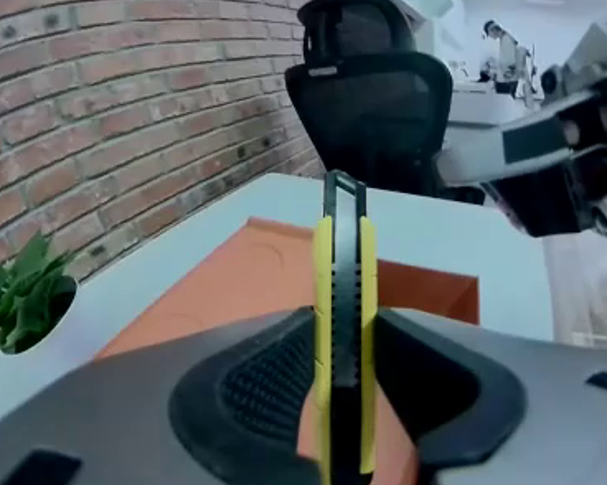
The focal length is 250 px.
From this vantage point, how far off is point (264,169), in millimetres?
791 millimetres
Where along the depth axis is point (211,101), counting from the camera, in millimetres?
573 millimetres
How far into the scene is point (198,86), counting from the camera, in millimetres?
531 millimetres
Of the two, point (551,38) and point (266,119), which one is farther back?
Point (551,38)
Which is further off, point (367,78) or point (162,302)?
Point (367,78)
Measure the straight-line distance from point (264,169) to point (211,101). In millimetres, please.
276 millimetres
